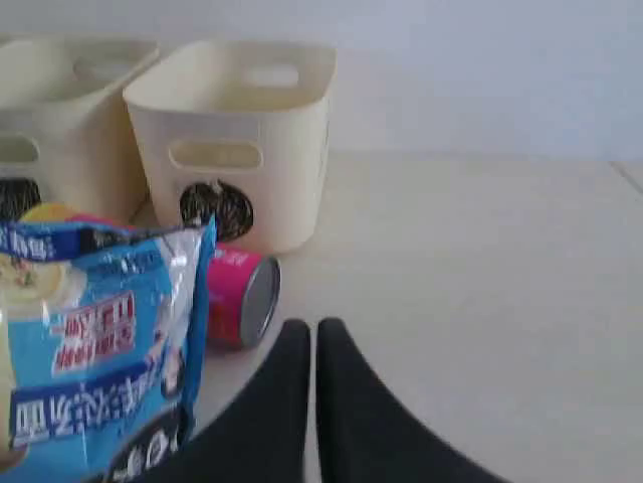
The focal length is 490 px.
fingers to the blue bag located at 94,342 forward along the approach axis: 10.4 centimetres
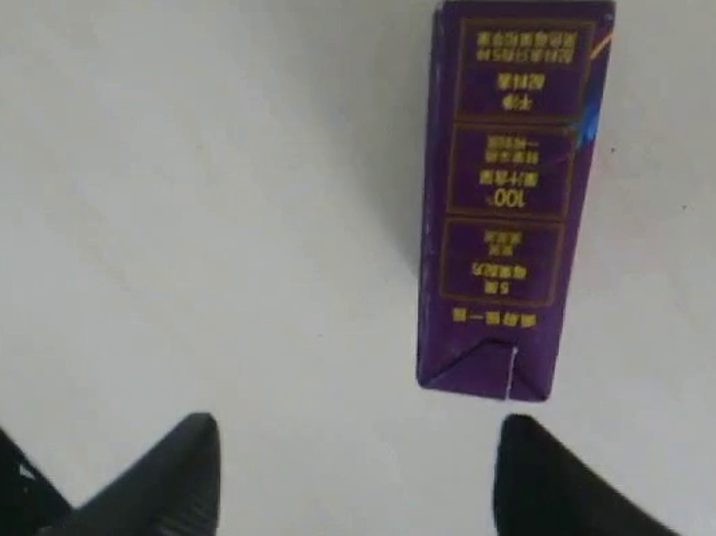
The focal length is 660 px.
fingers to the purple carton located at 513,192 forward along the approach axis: 3.5 centimetres
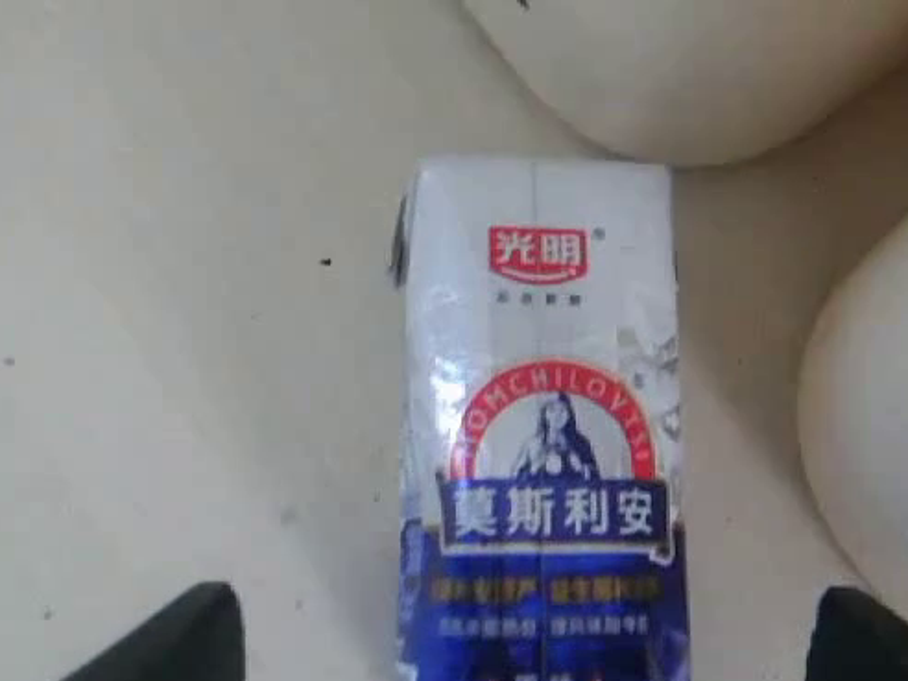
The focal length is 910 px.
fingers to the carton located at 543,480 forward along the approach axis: 3.2 centimetres
